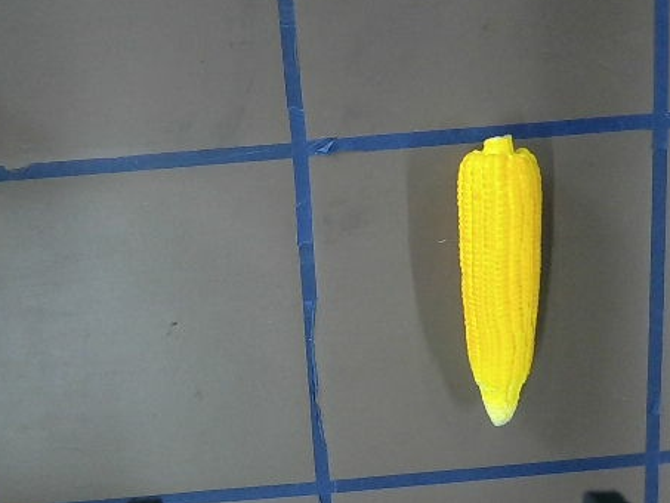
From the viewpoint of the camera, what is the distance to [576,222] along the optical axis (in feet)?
1.516

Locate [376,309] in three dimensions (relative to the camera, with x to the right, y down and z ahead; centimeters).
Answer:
(2.8, 4.0, 46.5)

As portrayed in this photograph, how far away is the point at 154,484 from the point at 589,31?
1.378 ft

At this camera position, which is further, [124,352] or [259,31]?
[124,352]

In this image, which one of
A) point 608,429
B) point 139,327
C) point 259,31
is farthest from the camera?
point 608,429

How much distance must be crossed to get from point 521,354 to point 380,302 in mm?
96

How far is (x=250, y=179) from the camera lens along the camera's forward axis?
445 millimetres

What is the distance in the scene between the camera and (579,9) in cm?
43.8

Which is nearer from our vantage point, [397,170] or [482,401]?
[397,170]

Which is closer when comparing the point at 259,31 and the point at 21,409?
the point at 259,31

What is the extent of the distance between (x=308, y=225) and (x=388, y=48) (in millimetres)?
123

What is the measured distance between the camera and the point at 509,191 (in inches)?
16.10

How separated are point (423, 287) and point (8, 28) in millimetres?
311

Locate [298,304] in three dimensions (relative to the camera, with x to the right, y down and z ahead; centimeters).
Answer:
(-2.5, 3.5, 46.1)

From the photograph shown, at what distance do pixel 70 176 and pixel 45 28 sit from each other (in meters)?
0.092

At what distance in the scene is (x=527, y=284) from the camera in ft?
1.387

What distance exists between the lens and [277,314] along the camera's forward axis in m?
0.462

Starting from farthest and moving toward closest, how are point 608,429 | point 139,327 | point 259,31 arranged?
point 608,429 > point 139,327 > point 259,31

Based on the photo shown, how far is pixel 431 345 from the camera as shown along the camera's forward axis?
0.472 meters

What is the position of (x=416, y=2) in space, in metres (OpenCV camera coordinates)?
(0.050, -0.155, 0.431)

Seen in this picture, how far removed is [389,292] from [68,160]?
0.226 m

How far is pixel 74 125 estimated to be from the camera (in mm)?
433

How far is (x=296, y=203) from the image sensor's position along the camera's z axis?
1.474 ft
